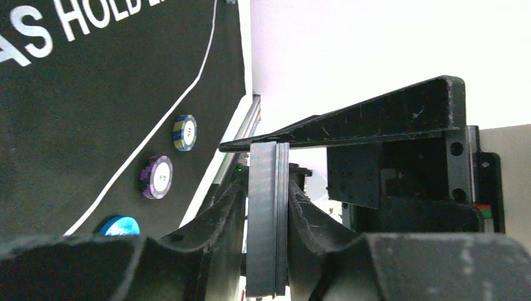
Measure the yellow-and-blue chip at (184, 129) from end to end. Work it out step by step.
Physical size ≈ 3.9 cm
Endpoints: (184, 115), (184, 151)
Size in the image = 151 - 115 = 36 px
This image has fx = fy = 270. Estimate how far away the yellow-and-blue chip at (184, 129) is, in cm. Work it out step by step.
Distance from the camera = focal length * physical size / size in the image = 270 * 3.9 / 36 = 29.2 cm
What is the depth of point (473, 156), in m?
0.112
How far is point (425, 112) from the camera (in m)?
0.107
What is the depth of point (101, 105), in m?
0.179
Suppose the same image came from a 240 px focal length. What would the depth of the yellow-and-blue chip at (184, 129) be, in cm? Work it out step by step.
Distance from the camera = focal length * physical size / size in the image = 240 * 3.9 / 36 = 26.0 cm
